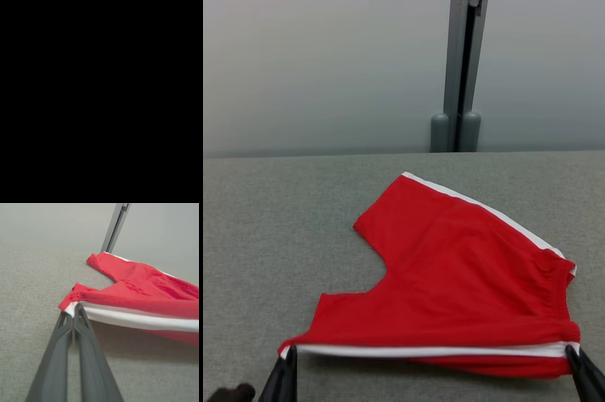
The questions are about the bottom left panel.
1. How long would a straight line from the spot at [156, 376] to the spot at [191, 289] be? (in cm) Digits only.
22.3
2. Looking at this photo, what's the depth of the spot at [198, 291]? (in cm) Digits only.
31.0
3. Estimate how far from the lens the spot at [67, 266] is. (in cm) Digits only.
28.1
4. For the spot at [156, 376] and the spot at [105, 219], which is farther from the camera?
spot at [105, 219]
